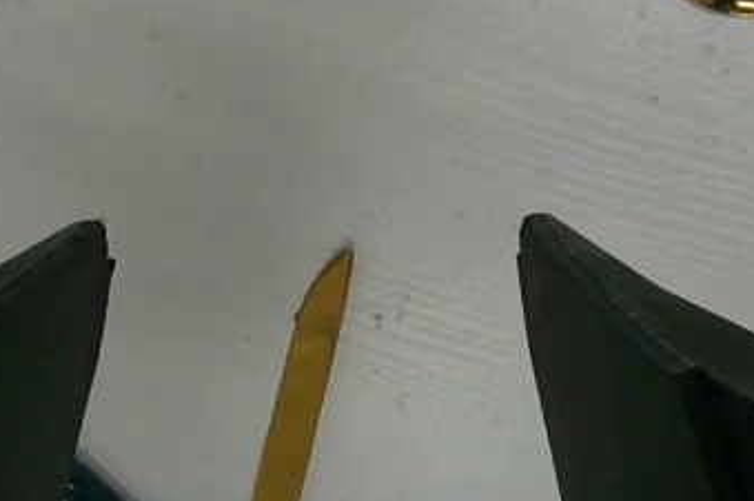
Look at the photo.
How far forward of the tool tip is the gold knife near column 300, row 431, along the tool axis?
Options: 2.6 cm | 1.5 cm
Answer: 2.6 cm
how far left or right do the fingers have to go to be in line with the gold knife near column 300, row 431
Answer: 0.9 cm left.
